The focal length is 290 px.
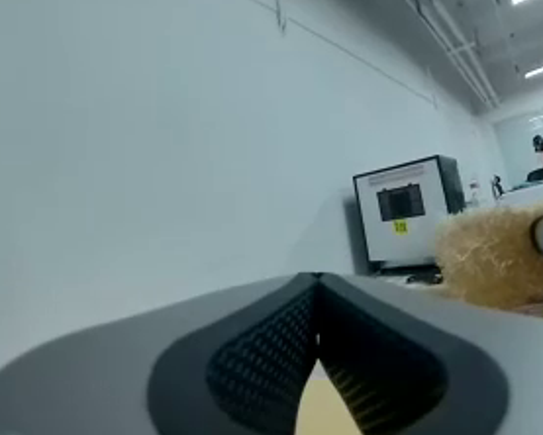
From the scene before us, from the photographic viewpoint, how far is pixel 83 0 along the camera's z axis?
67.5 cm

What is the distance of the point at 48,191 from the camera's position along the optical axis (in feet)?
2.169

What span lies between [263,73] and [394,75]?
1513 mm

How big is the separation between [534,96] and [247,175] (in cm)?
564.3

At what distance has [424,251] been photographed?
3.721 feet

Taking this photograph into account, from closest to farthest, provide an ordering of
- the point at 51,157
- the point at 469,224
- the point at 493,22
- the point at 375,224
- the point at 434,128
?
the point at 469,224
the point at 51,157
the point at 375,224
the point at 434,128
the point at 493,22

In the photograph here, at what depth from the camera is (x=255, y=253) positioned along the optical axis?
1063mm

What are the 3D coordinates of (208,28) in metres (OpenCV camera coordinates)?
(-0.262, -0.701, 0.971)

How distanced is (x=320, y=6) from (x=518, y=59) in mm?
4601

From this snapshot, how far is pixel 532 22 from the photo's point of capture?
274.5 cm

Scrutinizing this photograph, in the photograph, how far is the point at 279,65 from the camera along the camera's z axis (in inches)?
47.66

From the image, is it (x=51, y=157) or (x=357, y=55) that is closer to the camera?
(x=51, y=157)

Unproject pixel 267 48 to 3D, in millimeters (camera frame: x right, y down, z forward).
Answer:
(-33, -743, 1169)

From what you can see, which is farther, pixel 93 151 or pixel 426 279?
pixel 426 279

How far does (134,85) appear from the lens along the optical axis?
2.628 ft

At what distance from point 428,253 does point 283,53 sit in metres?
1.098

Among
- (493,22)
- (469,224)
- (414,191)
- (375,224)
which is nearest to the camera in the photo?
(469,224)

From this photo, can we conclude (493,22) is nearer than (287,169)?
No

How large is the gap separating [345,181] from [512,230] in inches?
53.10

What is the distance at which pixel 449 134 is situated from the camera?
9.473 feet

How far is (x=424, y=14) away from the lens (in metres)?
1.925

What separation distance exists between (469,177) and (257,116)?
10.539 feet

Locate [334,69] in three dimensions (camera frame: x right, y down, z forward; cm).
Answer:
(34.9, -83.0, 150.2)
